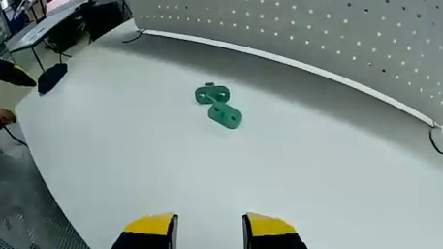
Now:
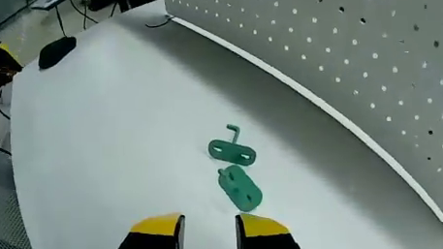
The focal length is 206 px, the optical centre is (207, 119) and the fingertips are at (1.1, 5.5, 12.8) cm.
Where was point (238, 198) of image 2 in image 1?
[224, 119]
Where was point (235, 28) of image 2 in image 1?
[202, 25]
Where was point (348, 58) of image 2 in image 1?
[293, 20]
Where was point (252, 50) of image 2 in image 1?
[220, 37]
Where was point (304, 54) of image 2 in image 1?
[262, 28]
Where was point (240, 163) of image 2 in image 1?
[221, 101]
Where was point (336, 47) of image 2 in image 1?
[284, 15]
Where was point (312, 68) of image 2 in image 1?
[269, 36]
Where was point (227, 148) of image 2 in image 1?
[209, 91]
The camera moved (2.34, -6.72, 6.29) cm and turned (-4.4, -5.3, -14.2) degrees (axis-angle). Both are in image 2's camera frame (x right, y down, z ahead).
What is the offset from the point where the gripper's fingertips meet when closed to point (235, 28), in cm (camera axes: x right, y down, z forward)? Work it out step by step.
Match in image 1: (202, 25)
Lens distortion: too large to triangulate
Depth ~ 28.5 cm
Right of the camera ~ 4.2 cm
Down from the camera ~ -13.6 cm
From the fingertips = (right, down, depth) - fingertips = (4.2, -13.6, 28.5) - (1.1, 5.5, 12.8) = (3.1, -19.1, 15.7) cm
Would the fingertips close on that exact spot? no
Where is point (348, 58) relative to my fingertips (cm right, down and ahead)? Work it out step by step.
Match in image 1: (293, 20)
Lens distortion: too large to triangulate
Depth ~ 17.5 cm
Right of the camera ~ 15.1 cm
Down from the camera ~ -6.5 cm
From the fingertips = (right, down, depth) - fingertips = (15.1, -6.5, 17.5) - (1.1, 5.5, 12.8) = (14.0, -12.0, 4.7) cm
Would the fingertips close on that exact spot? no
